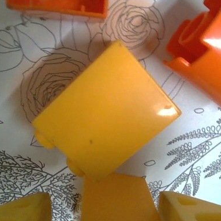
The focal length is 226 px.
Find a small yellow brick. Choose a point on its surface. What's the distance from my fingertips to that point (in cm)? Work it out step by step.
Where the fingertips would meet: at (104, 201), depth ≈ 9.4 cm
Small yellow brick: at (113, 212), depth ≈ 8.5 cm
Forward = object depth − fingertip depth = 8.5 − 9.4 = -0.9 cm
Right of the fingertips ≈ 0.3 cm
Down from the fingertips ≈ 0.1 cm
Distance = √(forward² + right² + down²) = √((-0.9)² + 0.3² + 0.1²) = 1.0 cm
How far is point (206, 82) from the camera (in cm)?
7.6
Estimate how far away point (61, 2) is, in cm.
8.9
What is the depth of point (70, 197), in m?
0.118
